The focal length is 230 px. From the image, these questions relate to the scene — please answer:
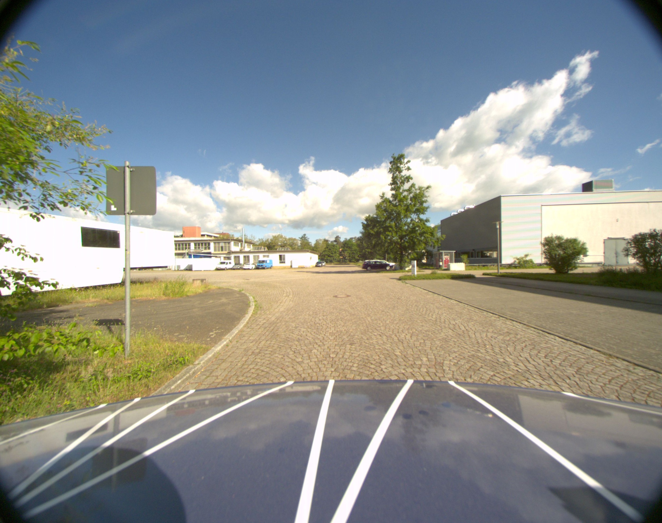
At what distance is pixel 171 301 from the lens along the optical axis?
32.3 ft

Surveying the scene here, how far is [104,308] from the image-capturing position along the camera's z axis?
8.77 meters

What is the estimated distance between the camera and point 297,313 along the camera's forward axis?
751 centimetres

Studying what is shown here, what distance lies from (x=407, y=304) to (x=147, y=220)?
7.49 meters

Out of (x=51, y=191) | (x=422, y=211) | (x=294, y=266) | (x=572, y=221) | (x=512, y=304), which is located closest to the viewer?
(x=51, y=191)

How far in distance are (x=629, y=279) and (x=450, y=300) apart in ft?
27.1

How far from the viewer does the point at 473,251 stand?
130 ft

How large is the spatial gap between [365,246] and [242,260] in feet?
97.6

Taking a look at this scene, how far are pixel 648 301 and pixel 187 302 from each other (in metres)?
15.9

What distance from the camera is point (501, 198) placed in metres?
27.7

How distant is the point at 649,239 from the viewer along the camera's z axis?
1049cm

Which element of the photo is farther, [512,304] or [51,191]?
[512,304]

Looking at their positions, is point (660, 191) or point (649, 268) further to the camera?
point (660, 191)

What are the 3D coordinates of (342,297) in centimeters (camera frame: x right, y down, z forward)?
(44, 147, 1037)

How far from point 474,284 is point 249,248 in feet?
204

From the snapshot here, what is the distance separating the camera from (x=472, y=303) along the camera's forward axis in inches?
314

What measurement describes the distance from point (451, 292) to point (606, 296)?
486 centimetres

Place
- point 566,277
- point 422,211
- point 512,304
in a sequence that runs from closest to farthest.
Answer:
point 512,304 → point 566,277 → point 422,211

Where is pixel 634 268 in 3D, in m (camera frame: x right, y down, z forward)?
(13.79, 0.19, 10.62)

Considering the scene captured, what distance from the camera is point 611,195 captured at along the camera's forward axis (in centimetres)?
2673

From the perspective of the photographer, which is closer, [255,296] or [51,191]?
[51,191]

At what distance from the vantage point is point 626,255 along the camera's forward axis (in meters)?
11.1

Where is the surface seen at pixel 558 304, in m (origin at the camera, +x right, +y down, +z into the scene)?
(7.27, 1.28, 7.46)
